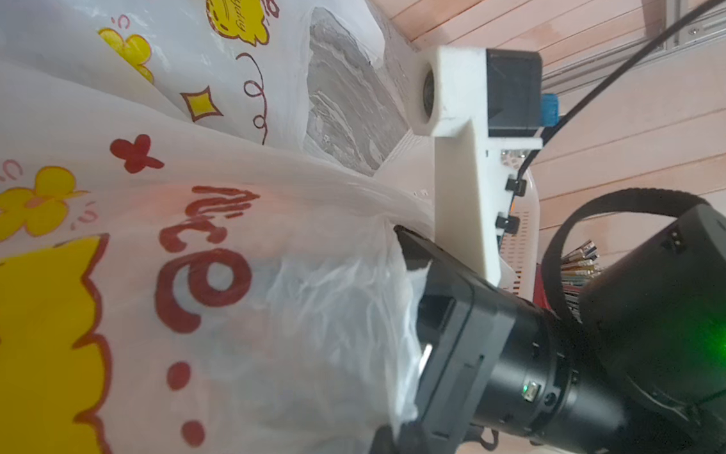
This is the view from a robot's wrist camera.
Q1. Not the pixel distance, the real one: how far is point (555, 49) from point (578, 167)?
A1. 21.1cm

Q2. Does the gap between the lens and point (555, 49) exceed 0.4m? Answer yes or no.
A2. Yes.

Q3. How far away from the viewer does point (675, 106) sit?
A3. 69.5cm or so.

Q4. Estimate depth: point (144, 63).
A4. Approximately 25.2cm.

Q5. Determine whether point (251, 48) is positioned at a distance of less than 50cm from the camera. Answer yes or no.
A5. Yes.

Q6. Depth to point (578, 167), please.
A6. It's 78.1cm away.

